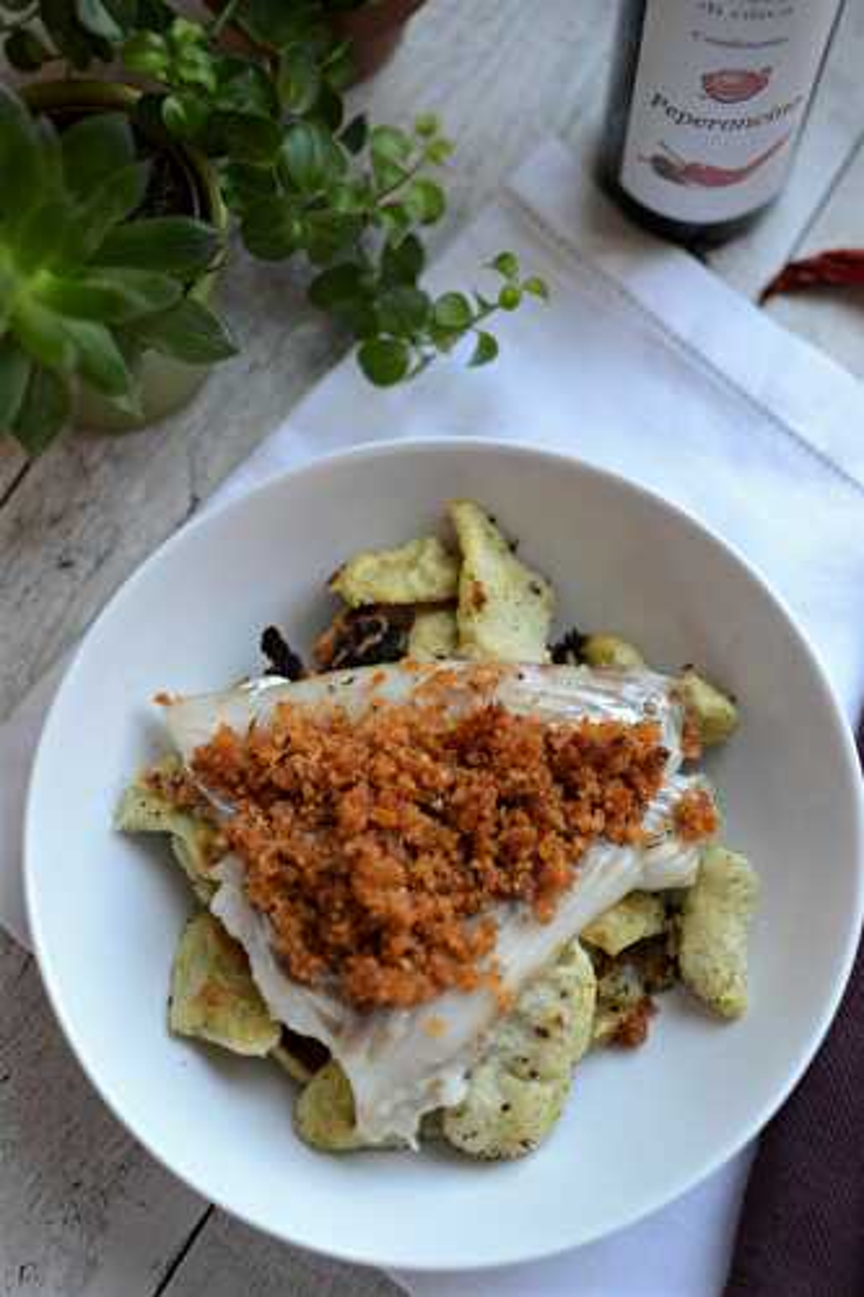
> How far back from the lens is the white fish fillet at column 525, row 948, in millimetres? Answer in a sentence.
The z-distance from the camera to the white fish fillet at column 525, row 948 is 625 millimetres.
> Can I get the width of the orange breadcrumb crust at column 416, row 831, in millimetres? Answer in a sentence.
Width-wise, the orange breadcrumb crust at column 416, row 831 comes in at 74 millimetres.
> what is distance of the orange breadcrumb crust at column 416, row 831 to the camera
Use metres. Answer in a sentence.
From where the picture was taken, the orange breadcrumb crust at column 416, row 831 is about 0.620 metres away.
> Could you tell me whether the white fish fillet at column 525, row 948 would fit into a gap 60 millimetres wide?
no
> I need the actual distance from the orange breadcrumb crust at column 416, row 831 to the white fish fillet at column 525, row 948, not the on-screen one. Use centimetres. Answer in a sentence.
Taking depth into account, the orange breadcrumb crust at column 416, row 831 and the white fish fillet at column 525, row 948 are 4.2 centimetres apart.
